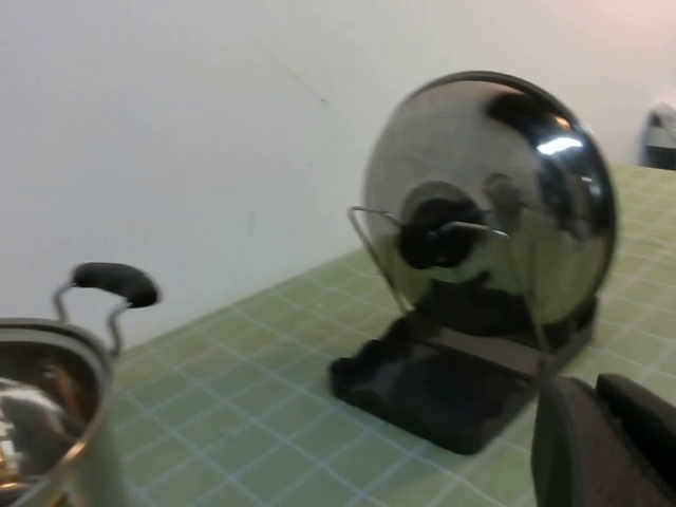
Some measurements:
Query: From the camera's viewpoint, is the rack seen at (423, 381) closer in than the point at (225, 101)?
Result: Yes.
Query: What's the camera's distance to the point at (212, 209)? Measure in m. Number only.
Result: 0.66
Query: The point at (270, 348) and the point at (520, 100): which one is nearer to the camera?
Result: point at (520, 100)
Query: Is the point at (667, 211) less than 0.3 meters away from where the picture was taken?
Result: No.
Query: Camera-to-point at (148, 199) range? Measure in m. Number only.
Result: 0.61
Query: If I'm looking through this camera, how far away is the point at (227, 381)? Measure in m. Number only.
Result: 0.58
